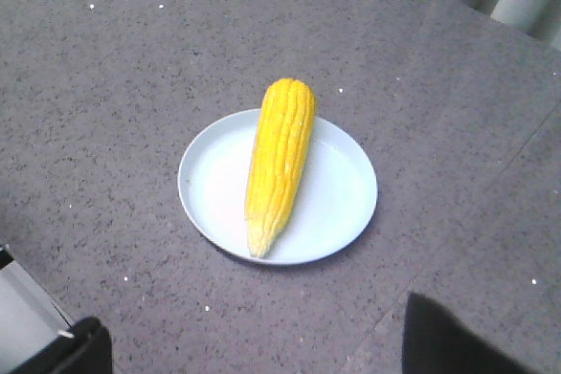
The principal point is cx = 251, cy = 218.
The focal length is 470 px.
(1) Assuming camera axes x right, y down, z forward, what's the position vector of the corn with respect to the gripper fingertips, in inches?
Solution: 1.1, -4.6, 12.1
